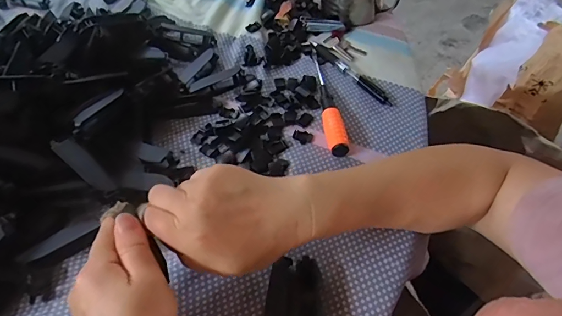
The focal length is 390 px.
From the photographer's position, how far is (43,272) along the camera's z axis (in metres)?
0.342

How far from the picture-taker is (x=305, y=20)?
1.704 ft

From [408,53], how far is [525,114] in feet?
1.794

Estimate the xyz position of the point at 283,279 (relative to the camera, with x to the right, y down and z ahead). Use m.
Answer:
(0.003, 0.100, 0.328)

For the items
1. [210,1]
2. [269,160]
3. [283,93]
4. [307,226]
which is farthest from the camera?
[210,1]

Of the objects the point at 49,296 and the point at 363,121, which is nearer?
the point at 49,296

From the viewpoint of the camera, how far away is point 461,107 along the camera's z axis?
0.755 m

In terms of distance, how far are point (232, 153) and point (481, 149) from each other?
24.5 cm

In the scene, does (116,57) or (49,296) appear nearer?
(49,296)

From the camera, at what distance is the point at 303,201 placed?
0.286 m

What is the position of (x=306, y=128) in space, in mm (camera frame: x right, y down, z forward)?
(28, -33, 428)

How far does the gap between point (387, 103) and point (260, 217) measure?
23.8 cm

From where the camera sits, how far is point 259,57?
19.24 inches

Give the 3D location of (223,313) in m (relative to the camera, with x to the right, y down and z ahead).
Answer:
(-0.045, 0.124, 0.323)

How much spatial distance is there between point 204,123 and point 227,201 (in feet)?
0.598

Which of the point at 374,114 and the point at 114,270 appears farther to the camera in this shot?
the point at 374,114

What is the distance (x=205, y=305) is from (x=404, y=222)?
0.177m

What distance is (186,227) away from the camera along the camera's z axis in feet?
0.881

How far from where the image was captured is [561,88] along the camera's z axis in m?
0.760

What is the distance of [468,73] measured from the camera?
3.781ft

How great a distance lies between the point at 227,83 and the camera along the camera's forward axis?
0.468m

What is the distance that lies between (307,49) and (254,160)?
0.614 feet

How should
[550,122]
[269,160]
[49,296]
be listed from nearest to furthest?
1. [49,296]
2. [269,160]
3. [550,122]
